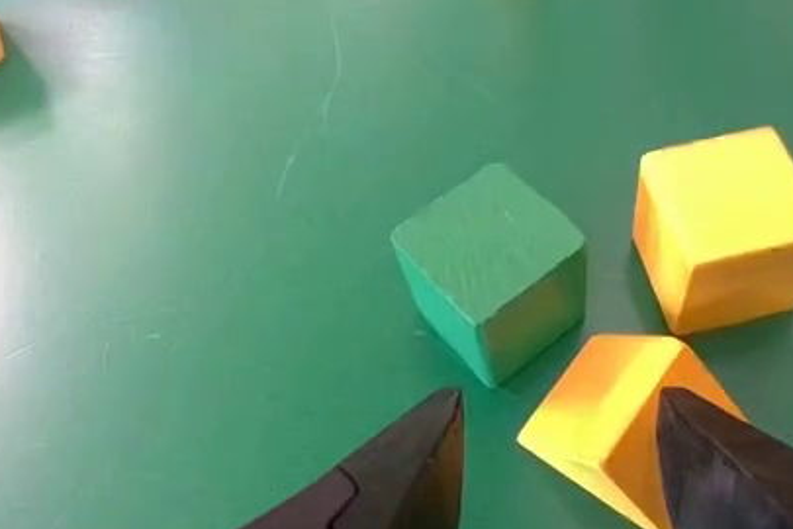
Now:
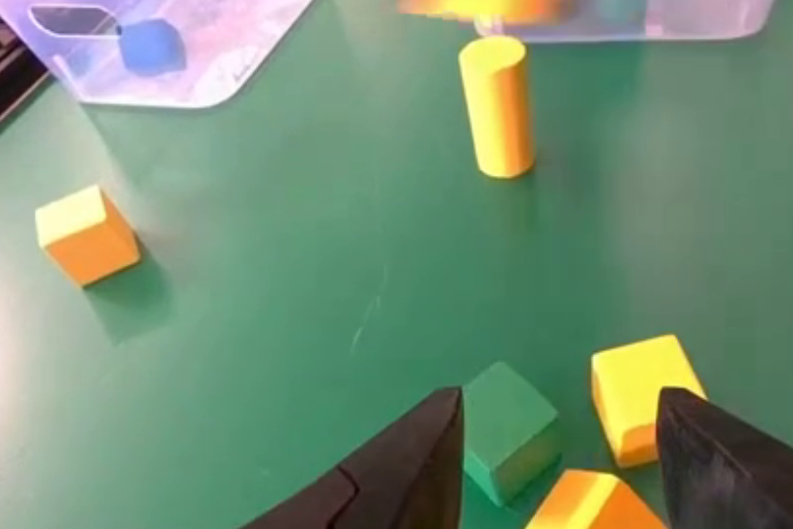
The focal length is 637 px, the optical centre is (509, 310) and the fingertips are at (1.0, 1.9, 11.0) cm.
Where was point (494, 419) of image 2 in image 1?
[485, 244]
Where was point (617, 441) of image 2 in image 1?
[677, 290]
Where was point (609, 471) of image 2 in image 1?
[662, 334]
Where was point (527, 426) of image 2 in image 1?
[536, 256]
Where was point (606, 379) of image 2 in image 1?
[662, 193]
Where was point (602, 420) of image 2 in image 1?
[651, 256]
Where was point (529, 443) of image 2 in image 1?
[539, 286]
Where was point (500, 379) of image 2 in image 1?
[495, 185]
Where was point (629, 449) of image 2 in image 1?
[695, 303]
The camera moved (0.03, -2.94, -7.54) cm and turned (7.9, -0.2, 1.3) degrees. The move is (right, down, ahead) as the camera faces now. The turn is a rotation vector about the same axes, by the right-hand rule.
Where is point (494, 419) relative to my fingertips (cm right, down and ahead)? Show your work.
In image 1: (485, 244)
Lens distortion: small
With the camera's turn undone = (485, 244) rotated by (-7.9, 0.2, -1.3) degrees = (487, 333)
Shift in y = 333 - 419 = -86 px
Pixels from centre = 333 - 310 = 23 px
Depth = (focal length · move down - pixels from centre · move ahead) / shift = (637 · (-2.94) - 23 · (-7.54)) / (-86) = (-1872.78 - (-173.42)) / (-86) = -1699.36 / (-86) = 19.8 cm
Right of the camera = (x - centre x) · depth / focal length = (494 - 509) · 19.8 / 637 = -0.5 cm
Down from the camera = (y - centre y) · depth / focal length = (419 - 310) · 19.8 / 637 = 3.4 cm
From the fingertips = (right, down, depth) - fingertips = (-0.5, 3.4, 19.8) - (1.0, 1.9, 11.0) = (-1.5, 1.5, 8.8) cm
If I closed now, would that point be between the fingertips? no
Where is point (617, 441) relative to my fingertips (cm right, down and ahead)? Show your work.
In image 1: (677, 290)
Lens distortion: small
With the camera's turn undone = (677, 290) rotated by (-7.9, 0.2, -1.3) degrees = (681, 374)
Shift in y = 374 - 441 = -67 px
Pixels from centre = 374 - 310 = 64 px
Depth = (focal length · move down - pixels from centre · move ahead) / shift = (637 · (-2.94) - 64 · (-7.54)) / (-67) = (-1872.78 - (-482.56)) / (-67) = -1390.22 / (-67) = 20.7 cm
Right of the camera = (x - centre x) · depth / focal length = (617 - 509) · 20.7 / 637 = 3.5 cm
Down from the camera = (y - centre y) · depth / focal length = (441 - 310) · 20.7 / 637 = 4.3 cm
From the fingertips = (right, down, depth) - fingertips = (3.5, 4.3, 20.7) - (1.0, 1.9, 11.0) = (2.5, 2.4, 9.7) cm
If I closed now, would that point be between the fingertips? no
